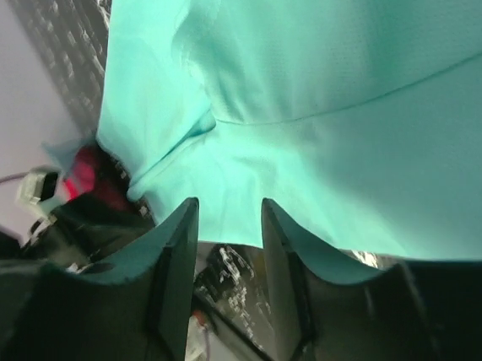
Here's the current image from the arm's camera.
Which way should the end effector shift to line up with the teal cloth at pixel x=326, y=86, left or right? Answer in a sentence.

Relative to my fingers, the teal cloth at pixel x=326, y=86 is on my right.

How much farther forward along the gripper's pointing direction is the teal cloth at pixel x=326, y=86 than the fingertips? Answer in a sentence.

In the pointing direction, the distance still to close between the jaws and the teal cloth at pixel x=326, y=86 is 0.040 m.

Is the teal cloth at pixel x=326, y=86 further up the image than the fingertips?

Yes.

